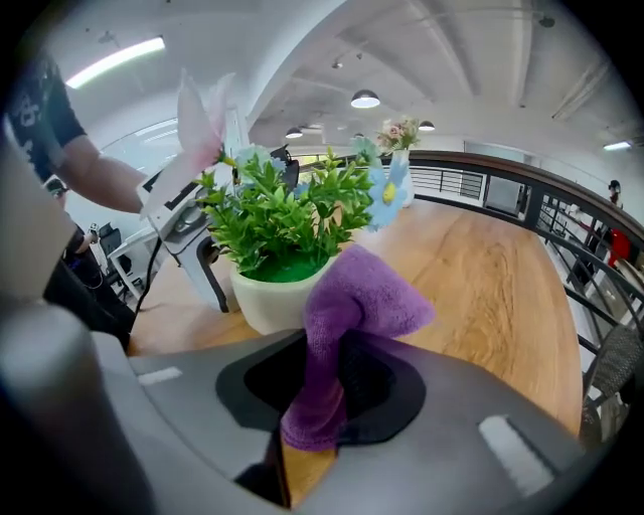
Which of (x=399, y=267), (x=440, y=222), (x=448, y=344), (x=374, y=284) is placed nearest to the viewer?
(x=374, y=284)

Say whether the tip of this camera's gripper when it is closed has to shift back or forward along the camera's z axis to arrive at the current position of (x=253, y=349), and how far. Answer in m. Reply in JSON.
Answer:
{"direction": "back", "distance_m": 0.047}

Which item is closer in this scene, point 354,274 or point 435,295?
point 354,274

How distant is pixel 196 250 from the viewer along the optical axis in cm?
15.1

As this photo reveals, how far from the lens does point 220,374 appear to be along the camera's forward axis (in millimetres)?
38

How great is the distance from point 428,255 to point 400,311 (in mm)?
216

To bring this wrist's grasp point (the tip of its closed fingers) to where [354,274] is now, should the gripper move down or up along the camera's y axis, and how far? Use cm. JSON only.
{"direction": "up", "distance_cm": 4.1}

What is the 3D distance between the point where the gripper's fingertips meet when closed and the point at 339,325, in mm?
24

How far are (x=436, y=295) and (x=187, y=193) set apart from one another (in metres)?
0.337

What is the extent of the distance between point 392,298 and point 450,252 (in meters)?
0.254

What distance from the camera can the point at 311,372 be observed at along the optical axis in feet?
0.278

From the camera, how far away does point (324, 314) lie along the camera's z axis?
0.093 m

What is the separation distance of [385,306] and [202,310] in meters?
0.253

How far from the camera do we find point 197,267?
0.149 metres

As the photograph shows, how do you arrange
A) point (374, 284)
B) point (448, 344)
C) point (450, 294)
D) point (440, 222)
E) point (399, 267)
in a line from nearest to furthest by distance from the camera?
point (374, 284) < point (448, 344) < point (450, 294) < point (399, 267) < point (440, 222)

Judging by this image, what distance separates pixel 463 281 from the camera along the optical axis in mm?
178

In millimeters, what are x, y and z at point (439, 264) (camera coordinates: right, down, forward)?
(193, 15, 220)

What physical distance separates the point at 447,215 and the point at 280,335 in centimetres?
57.0

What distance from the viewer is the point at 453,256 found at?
0.228m

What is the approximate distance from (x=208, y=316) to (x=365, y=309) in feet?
0.720

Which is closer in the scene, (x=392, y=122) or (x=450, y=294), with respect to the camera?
(x=450, y=294)

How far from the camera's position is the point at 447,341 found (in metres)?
0.117

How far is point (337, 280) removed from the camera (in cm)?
9.5

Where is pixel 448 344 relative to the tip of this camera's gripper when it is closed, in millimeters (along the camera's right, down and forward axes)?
(131, 37, 7)

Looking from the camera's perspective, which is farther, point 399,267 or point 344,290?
point 399,267

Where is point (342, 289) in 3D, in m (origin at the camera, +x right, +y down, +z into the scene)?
(0.011, 0.021, 0.093)

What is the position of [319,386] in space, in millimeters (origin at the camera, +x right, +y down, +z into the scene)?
(-3, 90, 85)
